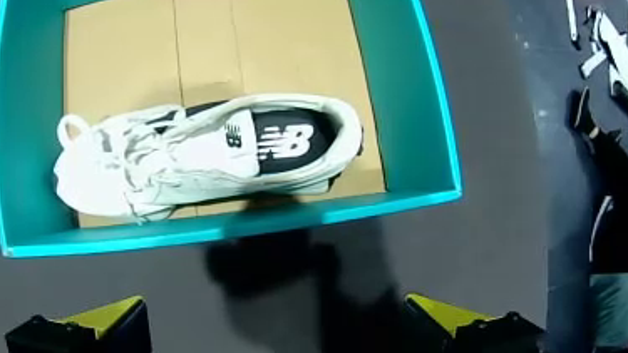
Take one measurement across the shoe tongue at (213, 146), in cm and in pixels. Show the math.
Real size ≈ 6.8 cm
Opposite edges: (172, 151), (256, 142)
Size in pixels = √((256 − 172)² + (151 − 142)²) = 84 px
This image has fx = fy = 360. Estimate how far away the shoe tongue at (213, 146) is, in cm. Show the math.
Depth = focal length × real size ÷ size in pixels = 360 × 6.8 ÷ 84 = 29.1 cm
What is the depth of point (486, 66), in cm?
42.1
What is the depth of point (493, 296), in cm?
40.3
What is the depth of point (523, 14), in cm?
125.4
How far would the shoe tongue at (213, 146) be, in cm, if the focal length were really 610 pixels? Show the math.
Depth = focal length × real size ÷ size in pixels = 610 × 6.8 ÷ 84 = 49.4 cm
